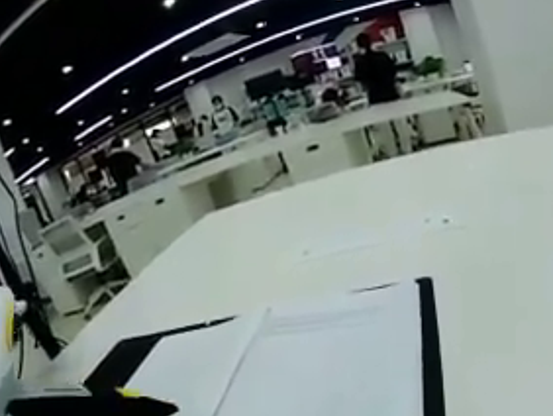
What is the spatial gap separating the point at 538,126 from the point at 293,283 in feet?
8.547

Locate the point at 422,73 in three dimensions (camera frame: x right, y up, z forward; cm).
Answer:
(192.4, 191.9, 525.3)

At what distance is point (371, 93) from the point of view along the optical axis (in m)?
4.488

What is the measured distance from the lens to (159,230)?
9.315 ft

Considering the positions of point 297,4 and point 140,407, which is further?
point 297,4

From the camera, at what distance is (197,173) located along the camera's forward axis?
2909 mm

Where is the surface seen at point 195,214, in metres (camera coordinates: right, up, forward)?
(-0.575, -0.037, 2.907)

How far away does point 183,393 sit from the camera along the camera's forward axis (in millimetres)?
396

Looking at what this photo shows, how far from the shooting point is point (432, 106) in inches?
94.36

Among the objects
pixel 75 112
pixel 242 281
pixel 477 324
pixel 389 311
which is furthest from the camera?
pixel 75 112

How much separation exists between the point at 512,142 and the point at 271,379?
2.946ft

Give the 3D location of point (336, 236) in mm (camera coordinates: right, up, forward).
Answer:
(102, -48, 702)

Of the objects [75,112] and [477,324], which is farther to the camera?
[75,112]

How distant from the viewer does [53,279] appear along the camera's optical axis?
3.225 m

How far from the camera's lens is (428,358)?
12.49 inches

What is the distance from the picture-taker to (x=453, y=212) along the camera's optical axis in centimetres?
61.1

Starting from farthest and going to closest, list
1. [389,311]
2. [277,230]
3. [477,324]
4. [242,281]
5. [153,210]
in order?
[153,210] > [277,230] > [242,281] > [389,311] > [477,324]

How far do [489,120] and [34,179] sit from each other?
238.53 inches

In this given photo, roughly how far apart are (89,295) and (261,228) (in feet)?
9.630

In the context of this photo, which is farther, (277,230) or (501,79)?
(501,79)

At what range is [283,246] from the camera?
75.2 cm

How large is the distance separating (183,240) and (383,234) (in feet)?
2.127

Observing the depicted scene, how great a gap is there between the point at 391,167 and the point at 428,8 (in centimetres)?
634.4
